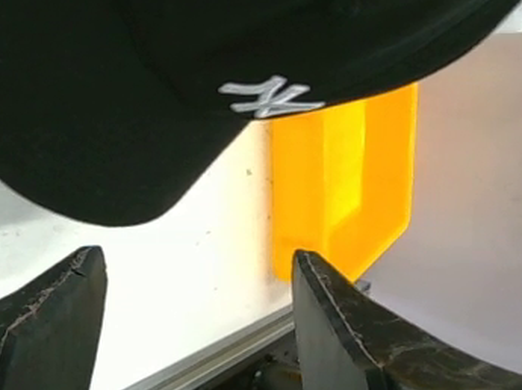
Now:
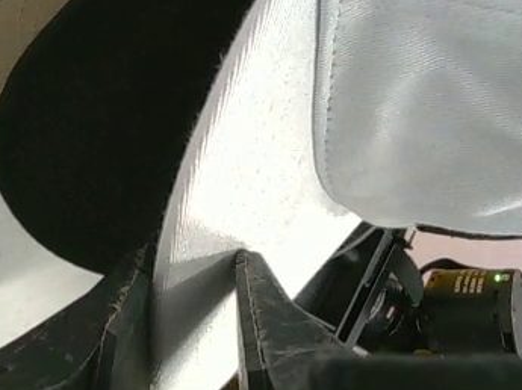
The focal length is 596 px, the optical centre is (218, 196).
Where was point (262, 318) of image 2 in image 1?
on the gripper
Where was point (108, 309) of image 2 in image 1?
on the gripper
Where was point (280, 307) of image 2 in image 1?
on the gripper
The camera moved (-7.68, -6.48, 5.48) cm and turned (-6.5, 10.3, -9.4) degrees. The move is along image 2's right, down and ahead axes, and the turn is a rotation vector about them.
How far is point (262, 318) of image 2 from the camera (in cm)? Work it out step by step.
In image 1: it moves with the camera, so can't triangulate
Depth ≈ 9.7 cm
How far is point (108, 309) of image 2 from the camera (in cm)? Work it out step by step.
In image 1: it moves with the camera, so can't triangulate
Depth ≈ 10.2 cm
